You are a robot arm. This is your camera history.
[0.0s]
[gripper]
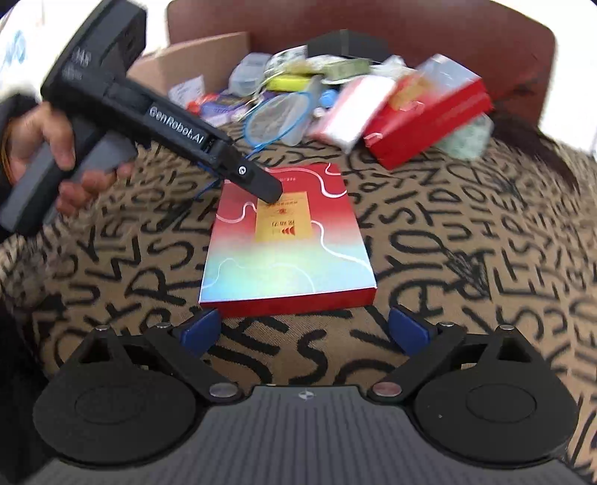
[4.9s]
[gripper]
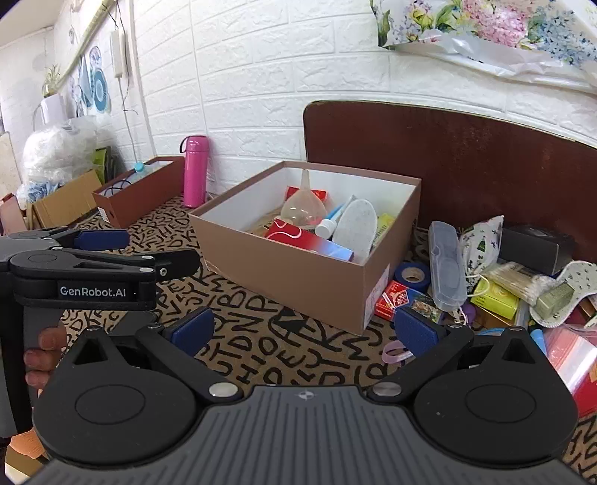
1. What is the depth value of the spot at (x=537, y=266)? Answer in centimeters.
I'd estimate 27.9 centimeters.
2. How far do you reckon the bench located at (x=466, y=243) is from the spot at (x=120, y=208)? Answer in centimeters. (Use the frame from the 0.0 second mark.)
~32.0 centimeters
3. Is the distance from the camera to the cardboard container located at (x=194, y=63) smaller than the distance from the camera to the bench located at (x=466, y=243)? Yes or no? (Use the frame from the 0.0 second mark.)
No
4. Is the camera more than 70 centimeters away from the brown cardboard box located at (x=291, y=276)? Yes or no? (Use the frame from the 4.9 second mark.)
No
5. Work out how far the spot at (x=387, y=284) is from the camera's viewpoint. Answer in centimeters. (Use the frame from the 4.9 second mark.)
About 39.0 centimeters.
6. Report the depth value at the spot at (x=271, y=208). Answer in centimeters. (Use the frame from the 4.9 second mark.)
Estimated at 60.5 centimeters.
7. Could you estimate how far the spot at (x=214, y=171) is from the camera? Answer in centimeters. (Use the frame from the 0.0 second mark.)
Approximately 15.9 centimeters.
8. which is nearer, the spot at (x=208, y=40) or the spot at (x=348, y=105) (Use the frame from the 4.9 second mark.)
Should be the spot at (x=348, y=105).
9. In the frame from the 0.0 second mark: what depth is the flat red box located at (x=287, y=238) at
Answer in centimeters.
That's 16.3 centimeters.
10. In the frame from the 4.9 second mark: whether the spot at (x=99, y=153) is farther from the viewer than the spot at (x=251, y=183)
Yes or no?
Yes
